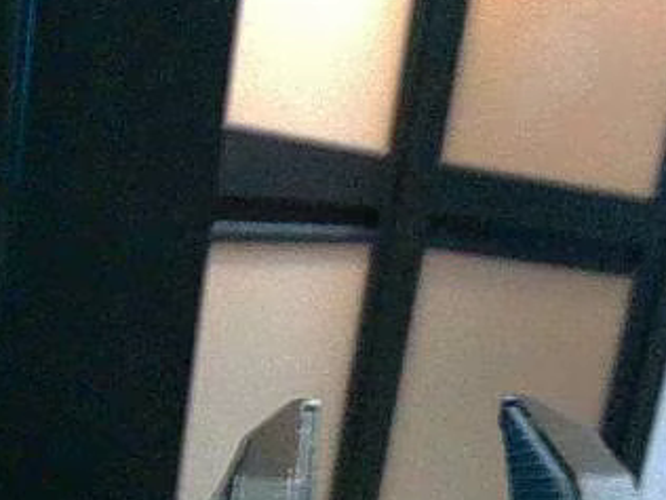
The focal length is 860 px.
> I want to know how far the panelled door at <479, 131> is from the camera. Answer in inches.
Roughly 33.0 inches from the viewpoint.
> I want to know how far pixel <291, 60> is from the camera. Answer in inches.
Roughly 29.7 inches from the viewpoint.
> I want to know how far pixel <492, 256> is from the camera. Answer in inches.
Roughly 34.2 inches from the viewpoint.
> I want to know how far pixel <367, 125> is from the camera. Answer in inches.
Roughly 31.5 inches from the viewpoint.
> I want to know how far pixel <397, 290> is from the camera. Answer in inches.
Roughly 32.8 inches from the viewpoint.
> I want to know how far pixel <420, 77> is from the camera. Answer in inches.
Roughly 31.7 inches from the viewpoint.
